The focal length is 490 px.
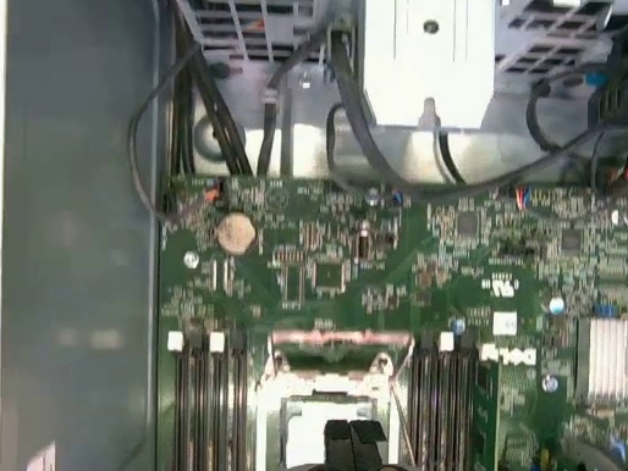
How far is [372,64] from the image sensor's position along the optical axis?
0.18 metres

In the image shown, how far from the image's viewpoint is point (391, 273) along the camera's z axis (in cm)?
26.2

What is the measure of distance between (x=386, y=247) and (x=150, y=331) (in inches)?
5.19

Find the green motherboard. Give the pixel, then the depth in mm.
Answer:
(483, 262), 263 mm

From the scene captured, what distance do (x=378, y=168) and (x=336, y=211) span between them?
57 mm

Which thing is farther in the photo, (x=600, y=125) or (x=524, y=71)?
(x=524, y=71)

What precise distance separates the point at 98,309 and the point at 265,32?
14.6 cm

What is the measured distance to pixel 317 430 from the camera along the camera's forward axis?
0.25 meters

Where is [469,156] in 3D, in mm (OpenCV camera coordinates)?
(89, -45, 277)

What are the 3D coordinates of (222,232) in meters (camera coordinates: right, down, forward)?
(-0.047, -0.001, 0.254)

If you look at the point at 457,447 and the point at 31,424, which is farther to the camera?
the point at 457,447

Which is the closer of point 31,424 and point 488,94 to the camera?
point 31,424

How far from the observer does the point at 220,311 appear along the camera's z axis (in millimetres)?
259

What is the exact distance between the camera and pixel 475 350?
0.25m

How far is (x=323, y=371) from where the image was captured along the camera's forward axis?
0.841ft

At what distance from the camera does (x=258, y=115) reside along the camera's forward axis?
27.8 centimetres

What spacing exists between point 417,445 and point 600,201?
16.9cm

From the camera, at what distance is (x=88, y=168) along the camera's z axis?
176 millimetres
